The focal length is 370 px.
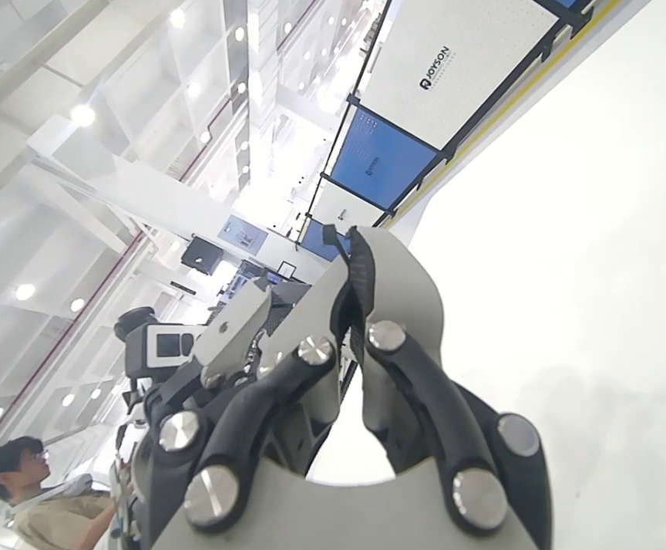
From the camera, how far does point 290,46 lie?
7495 mm

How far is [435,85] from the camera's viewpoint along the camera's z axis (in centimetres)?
244.8

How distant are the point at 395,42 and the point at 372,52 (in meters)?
0.202

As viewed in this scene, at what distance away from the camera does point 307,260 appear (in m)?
5.577

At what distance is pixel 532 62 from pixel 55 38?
6032 mm

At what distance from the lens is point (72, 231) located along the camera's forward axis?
6735 millimetres

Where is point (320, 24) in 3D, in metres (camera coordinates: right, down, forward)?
(-0.197, -5.611, 7.503)

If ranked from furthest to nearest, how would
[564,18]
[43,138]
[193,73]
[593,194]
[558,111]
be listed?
[193,73]
[43,138]
[564,18]
[558,111]
[593,194]

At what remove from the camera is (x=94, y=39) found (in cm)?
496.6

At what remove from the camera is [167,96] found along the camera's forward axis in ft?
21.813

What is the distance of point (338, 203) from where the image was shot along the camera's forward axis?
4244mm

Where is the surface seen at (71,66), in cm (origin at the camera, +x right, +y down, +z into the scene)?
(-352.2, -285.4, 485.1)

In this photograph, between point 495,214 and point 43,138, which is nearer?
point 495,214

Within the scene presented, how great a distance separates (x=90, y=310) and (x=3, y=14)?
16.438 feet

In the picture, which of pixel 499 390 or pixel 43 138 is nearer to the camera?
pixel 499 390

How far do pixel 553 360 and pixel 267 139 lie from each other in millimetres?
8229

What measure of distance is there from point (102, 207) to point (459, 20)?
7024 mm

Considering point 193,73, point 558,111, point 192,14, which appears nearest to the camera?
point 558,111

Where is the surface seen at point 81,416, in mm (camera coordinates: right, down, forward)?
(-5420, 3085, 8121)

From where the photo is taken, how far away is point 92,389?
26.813 feet

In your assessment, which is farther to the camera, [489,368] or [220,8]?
[220,8]

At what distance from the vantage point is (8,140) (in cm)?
450.9

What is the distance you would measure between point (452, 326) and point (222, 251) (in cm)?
553.4
